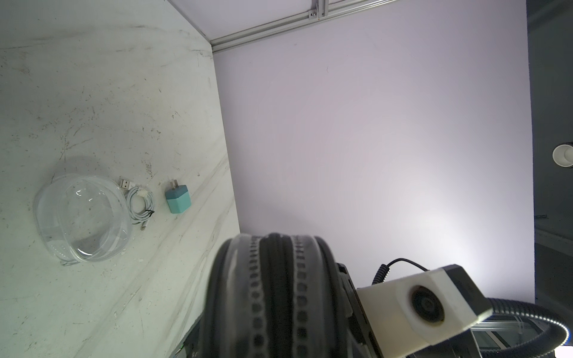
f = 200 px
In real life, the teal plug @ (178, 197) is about 6.3 centimeters long.
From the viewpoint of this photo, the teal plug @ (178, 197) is 41.0 centimeters away.
